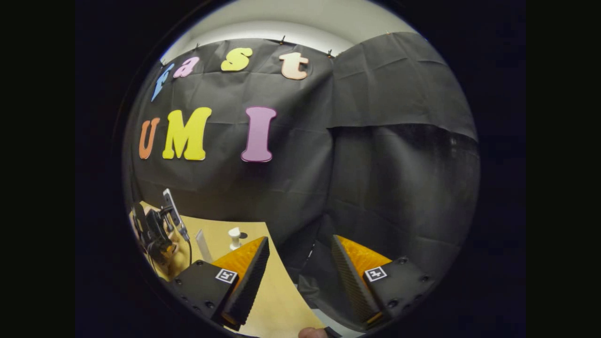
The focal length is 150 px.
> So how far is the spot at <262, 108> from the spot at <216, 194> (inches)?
23.8in
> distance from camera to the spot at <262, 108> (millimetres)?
756mm
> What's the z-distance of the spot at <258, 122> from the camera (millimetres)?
766mm
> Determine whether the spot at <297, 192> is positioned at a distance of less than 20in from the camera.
no
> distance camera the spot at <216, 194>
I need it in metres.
0.777m
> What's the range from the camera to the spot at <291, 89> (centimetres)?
79.1cm
